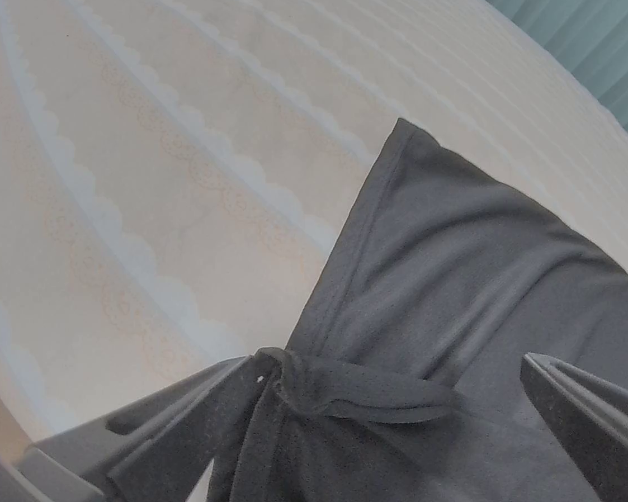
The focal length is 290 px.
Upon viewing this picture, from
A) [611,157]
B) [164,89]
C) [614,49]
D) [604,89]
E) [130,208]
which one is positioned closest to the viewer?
[130,208]

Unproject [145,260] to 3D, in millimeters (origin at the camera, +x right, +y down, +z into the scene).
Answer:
(-83, 6, 138)

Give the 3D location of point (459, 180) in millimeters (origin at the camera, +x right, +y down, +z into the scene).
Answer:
(114, -55, 206)

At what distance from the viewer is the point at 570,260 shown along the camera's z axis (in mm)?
211

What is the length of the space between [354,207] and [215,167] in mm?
87

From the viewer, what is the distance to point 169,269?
0.459 ft

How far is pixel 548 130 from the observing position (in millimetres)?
344

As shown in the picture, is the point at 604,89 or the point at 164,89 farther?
the point at 604,89

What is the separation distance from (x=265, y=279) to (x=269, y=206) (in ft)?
0.139

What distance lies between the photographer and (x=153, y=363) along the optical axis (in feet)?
0.400

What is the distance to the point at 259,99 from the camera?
200 mm

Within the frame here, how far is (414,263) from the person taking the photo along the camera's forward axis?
0.171 metres

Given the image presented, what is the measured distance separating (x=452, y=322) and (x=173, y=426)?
151 millimetres

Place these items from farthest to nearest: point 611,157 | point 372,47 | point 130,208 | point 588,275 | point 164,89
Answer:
1. point 611,157
2. point 372,47
3. point 588,275
4. point 164,89
5. point 130,208

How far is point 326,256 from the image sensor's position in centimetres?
16.3

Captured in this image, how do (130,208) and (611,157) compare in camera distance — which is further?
(611,157)

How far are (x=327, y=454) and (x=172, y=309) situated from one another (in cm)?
9.4

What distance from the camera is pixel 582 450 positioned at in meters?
0.045

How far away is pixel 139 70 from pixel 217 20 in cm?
10.3

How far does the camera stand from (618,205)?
0.326m

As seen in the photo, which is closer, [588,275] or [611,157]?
[588,275]

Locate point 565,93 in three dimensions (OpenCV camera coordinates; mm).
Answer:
(652, -419, 514)

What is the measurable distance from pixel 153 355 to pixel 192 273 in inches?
1.65
